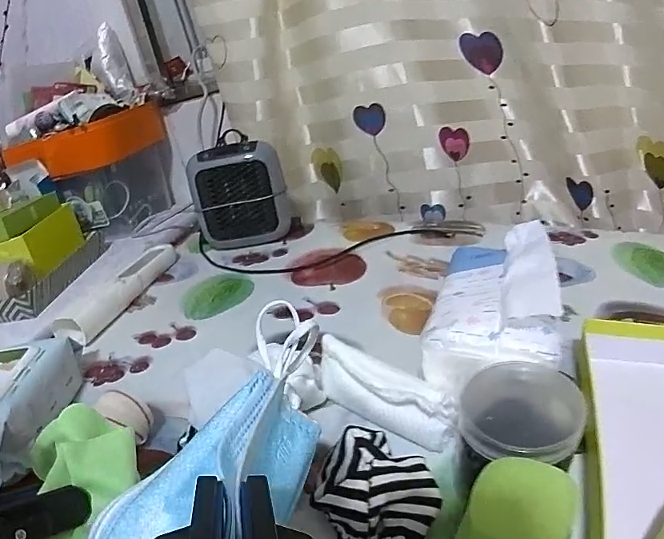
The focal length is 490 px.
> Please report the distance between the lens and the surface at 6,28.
0.780 m
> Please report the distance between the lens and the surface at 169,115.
0.851 m
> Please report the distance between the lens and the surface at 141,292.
0.557 m
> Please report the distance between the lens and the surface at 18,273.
0.573 m
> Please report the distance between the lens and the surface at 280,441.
0.142 m
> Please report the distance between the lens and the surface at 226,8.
0.616 m
